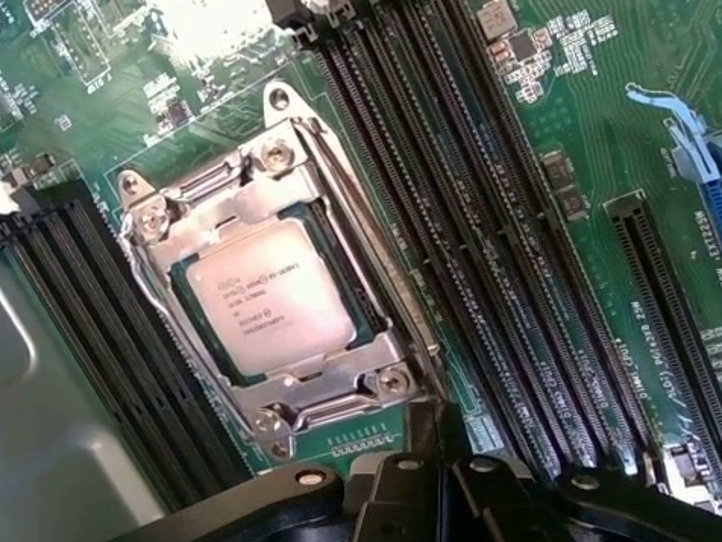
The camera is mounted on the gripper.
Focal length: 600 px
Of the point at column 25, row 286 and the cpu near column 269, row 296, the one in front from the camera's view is the cpu near column 269, row 296.
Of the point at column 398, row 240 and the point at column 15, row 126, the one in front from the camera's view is the point at column 398, row 240.
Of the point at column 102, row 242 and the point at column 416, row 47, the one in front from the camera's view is the point at column 416, row 47.
